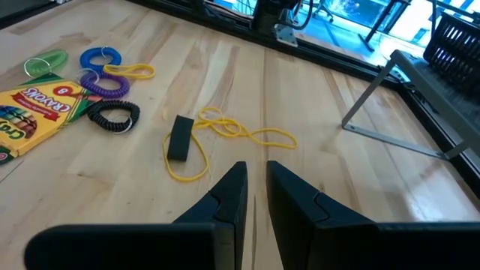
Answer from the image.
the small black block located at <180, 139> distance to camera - 10.2 inches
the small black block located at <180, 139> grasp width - 0.8 inches
